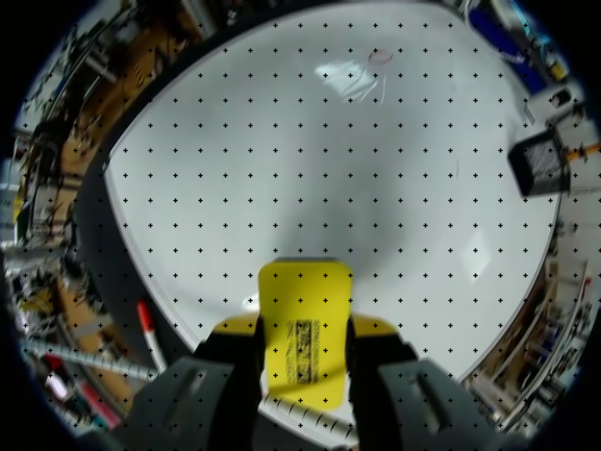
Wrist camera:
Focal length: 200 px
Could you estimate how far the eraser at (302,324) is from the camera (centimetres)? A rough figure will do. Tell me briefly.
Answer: 9 cm, roughly.
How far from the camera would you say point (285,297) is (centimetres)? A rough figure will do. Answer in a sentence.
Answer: I'd say 9 cm.
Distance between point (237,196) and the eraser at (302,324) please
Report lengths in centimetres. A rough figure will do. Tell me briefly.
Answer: roughly 12 cm
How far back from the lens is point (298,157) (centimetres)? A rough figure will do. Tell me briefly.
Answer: Looks like 16 cm.
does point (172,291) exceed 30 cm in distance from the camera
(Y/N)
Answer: N
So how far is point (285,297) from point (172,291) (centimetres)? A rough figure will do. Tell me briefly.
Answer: Close to 15 cm.
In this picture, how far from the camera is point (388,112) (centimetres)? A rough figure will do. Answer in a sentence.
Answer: Point (388,112) sits about 16 cm away.
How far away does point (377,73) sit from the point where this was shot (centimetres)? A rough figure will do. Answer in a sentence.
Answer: I'd say 16 cm.
